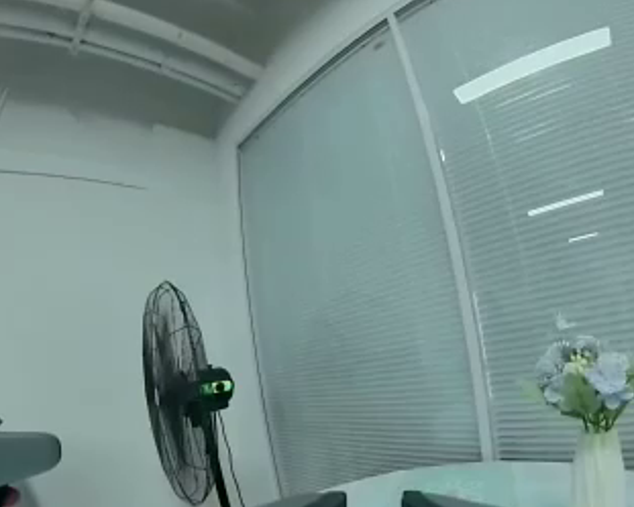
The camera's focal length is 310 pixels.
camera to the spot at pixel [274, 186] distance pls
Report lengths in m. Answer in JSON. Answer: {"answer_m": 1.59}
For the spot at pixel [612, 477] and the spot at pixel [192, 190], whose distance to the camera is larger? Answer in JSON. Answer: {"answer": "spot at pixel [192, 190]"}
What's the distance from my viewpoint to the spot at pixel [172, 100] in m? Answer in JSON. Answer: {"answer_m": 2.09}
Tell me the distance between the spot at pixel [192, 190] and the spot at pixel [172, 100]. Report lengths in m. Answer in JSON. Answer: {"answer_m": 0.73}
